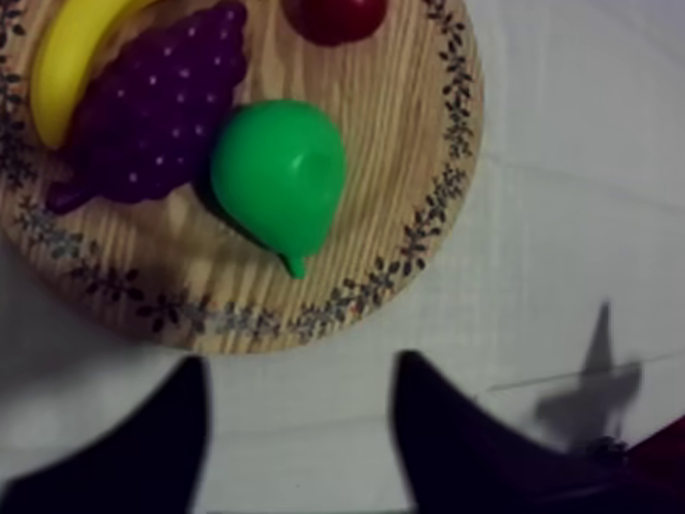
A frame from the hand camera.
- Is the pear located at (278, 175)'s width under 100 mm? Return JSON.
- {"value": true}
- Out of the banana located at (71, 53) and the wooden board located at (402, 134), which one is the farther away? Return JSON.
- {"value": "wooden board"}
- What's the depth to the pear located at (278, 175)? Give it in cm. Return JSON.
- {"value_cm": 25.2}
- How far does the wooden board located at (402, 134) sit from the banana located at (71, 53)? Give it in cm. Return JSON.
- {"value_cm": 20.8}
